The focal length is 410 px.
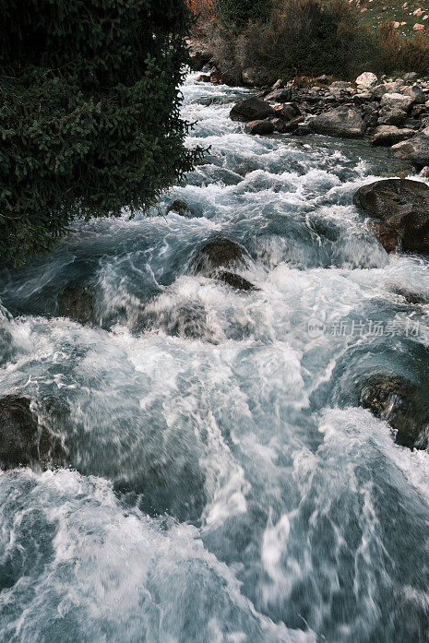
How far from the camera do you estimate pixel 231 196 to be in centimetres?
890

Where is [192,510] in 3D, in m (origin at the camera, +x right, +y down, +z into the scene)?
(-0.19, 1.63, 3.52)

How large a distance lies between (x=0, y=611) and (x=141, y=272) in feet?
15.2

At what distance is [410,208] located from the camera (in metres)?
7.28

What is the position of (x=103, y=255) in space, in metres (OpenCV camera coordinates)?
(-1.82, -1.09, 6.76)

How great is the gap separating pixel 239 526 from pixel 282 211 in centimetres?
610

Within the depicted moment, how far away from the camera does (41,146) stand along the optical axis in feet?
13.7

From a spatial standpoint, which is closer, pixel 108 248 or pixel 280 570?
pixel 280 570

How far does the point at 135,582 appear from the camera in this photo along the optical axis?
2933mm

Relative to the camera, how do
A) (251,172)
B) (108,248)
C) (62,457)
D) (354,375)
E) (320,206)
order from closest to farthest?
(62,457), (354,375), (108,248), (320,206), (251,172)

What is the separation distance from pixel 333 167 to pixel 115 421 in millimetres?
8814

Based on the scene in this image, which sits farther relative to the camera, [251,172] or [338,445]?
[251,172]

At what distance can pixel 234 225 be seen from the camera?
301 inches

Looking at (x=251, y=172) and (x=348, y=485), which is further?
(x=251, y=172)

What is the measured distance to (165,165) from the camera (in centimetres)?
540

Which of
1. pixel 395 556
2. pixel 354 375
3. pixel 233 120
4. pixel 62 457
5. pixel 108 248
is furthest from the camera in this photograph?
pixel 233 120

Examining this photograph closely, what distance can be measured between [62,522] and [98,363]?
192 centimetres

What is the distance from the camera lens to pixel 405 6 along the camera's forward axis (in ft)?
97.0

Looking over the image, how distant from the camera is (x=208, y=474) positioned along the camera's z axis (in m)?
3.74

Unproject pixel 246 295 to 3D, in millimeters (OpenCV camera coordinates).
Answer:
(469, -375, 6031)

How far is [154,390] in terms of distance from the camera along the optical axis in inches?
178

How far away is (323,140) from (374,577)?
12.0m

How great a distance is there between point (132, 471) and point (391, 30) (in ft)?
75.2
